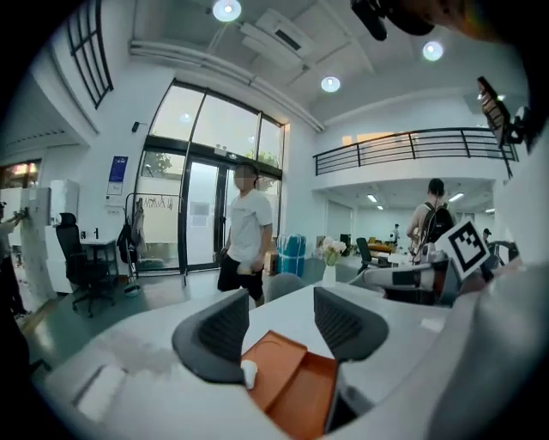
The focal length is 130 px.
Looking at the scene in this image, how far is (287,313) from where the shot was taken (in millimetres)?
546

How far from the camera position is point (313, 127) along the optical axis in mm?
3808

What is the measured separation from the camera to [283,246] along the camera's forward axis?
2.530 m

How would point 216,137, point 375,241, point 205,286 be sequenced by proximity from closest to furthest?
point 205,286 < point 216,137 < point 375,241

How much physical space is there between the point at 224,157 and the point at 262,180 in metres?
1.124

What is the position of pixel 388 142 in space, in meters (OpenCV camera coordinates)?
(2.776, -2.078, 2.382)

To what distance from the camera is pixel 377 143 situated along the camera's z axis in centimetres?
259.2

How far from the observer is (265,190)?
133.82 inches

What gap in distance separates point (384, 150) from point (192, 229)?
4854 mm

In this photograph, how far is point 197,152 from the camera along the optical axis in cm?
219.1

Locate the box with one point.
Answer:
(295,391)

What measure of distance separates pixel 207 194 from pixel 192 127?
59.60 inches

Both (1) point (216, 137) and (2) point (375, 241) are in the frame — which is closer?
(1) point (216, 137)

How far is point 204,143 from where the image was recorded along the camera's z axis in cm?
229.4

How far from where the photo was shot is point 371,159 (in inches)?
109.47

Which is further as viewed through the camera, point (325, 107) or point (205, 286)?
point (325, 107)

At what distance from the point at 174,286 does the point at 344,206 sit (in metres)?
6.540

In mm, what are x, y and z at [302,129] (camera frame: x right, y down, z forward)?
(771, -3128, 3697)
